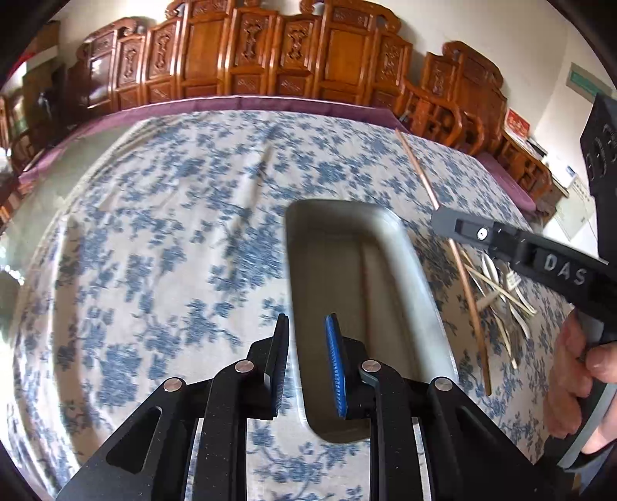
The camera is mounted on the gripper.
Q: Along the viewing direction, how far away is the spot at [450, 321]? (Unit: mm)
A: 232 mm.
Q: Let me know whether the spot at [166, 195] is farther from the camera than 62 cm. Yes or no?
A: No.
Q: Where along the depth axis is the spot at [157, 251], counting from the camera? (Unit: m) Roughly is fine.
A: 0.23 m.
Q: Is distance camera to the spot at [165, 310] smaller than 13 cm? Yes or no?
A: No.
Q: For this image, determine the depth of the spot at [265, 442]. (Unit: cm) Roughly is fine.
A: 14 cm.
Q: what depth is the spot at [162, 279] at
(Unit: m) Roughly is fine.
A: 0.21 m.
